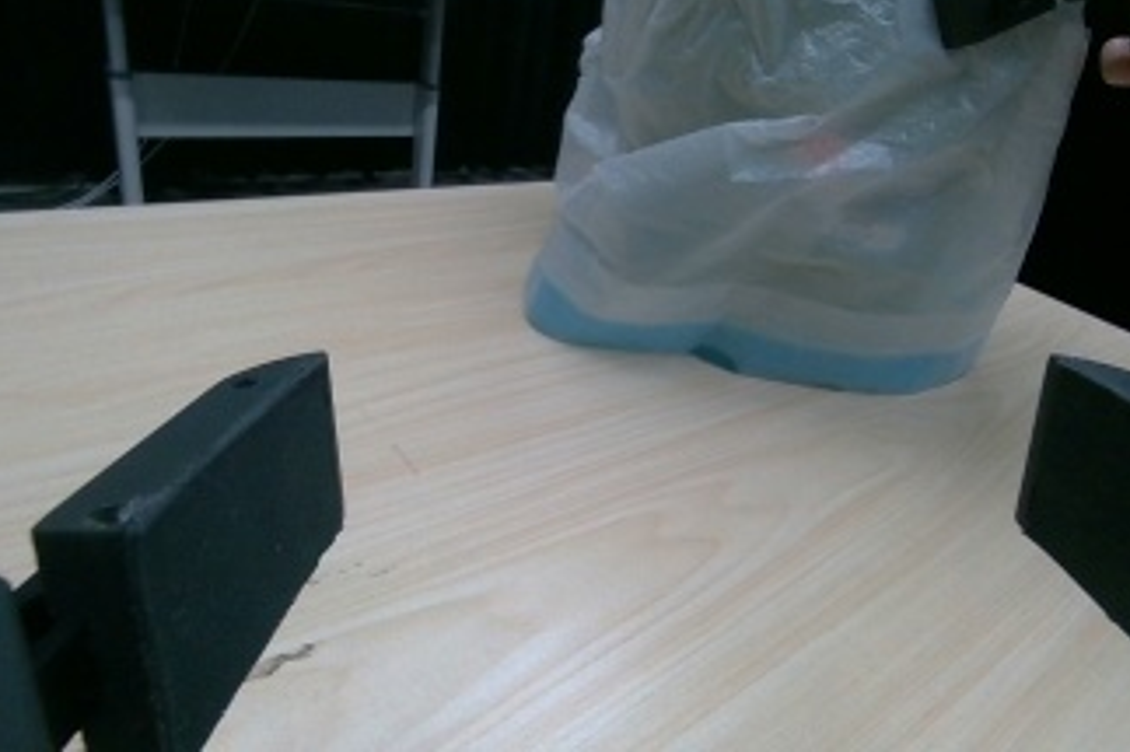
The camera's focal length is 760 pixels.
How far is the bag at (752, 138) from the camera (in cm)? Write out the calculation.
Physical size ≈ 23.3 cm
Edges: (572, 98), (1040, 204)
Apparent size = √((1040 − 572)² + (204 − 98)²) = 480 px
Depth = focal length × physical size / apparent size = 760 × 23.3 / 480 = 36.9 cm
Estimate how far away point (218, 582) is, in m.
0.067
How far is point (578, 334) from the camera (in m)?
0.390
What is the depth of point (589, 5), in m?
2.453
